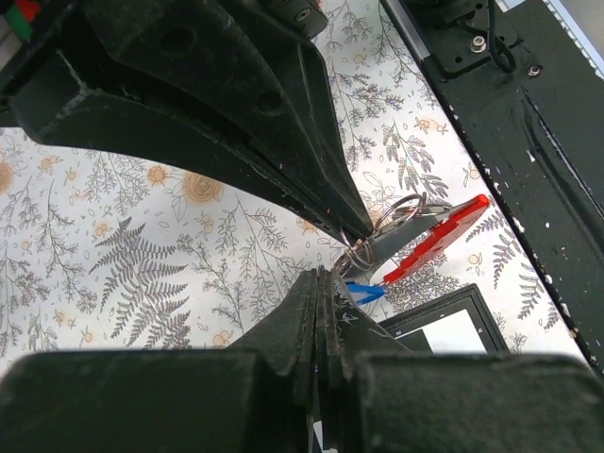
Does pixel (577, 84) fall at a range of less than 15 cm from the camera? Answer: nope
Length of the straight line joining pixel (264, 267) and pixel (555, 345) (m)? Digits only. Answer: 0.245
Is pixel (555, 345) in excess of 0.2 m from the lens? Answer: yep
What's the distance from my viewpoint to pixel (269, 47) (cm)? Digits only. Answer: 13.4
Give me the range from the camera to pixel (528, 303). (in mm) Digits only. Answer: 303
